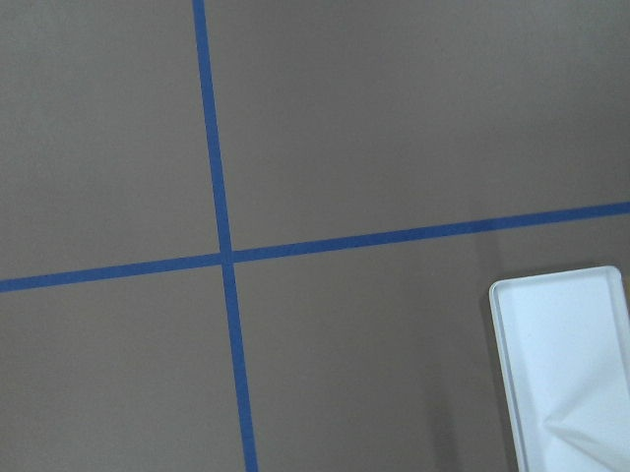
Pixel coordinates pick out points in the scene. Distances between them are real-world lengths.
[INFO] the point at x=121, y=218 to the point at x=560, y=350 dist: 0.379 m
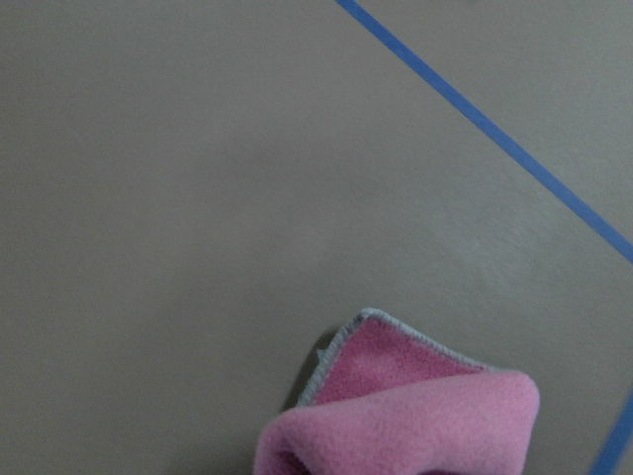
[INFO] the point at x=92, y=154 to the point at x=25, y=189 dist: 0.033 m
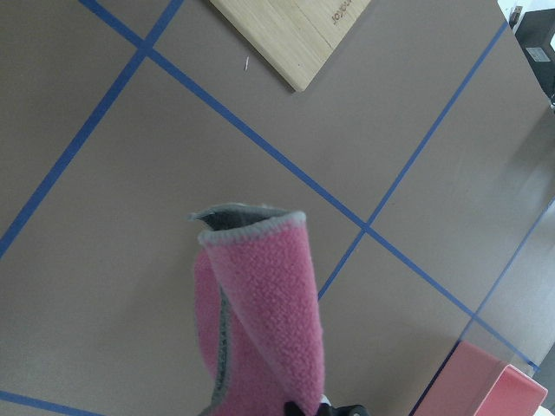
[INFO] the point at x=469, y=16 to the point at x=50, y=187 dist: 0.606 m
